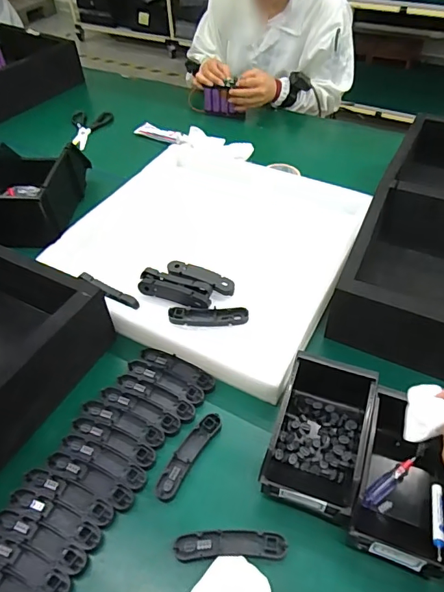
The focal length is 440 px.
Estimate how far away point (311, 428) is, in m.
0.509
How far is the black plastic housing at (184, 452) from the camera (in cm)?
55.9
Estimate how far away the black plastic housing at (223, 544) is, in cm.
48.7
